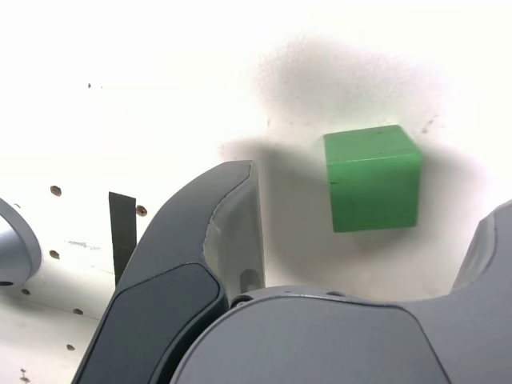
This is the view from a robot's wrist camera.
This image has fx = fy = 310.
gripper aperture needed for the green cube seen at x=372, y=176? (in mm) ~39mm
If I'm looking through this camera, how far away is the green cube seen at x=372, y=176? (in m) ~0.140m
